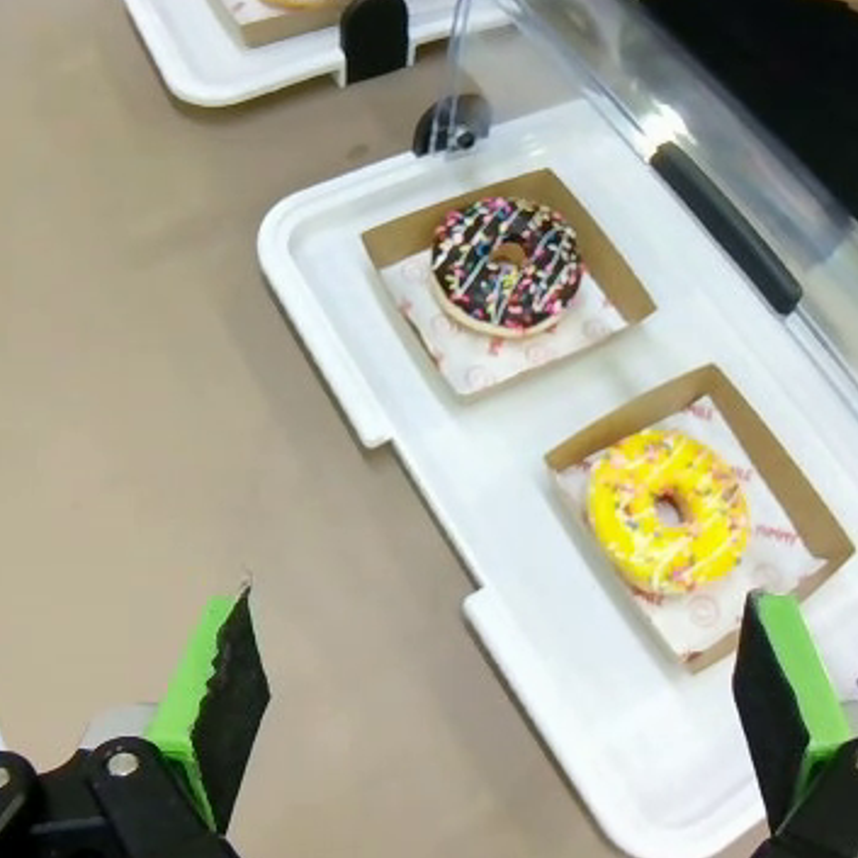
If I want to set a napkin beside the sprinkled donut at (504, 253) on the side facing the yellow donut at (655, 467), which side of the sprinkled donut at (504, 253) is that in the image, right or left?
right
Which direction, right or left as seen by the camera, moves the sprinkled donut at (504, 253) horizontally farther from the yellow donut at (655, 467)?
left
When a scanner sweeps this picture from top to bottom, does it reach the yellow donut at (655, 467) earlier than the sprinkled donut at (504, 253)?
no
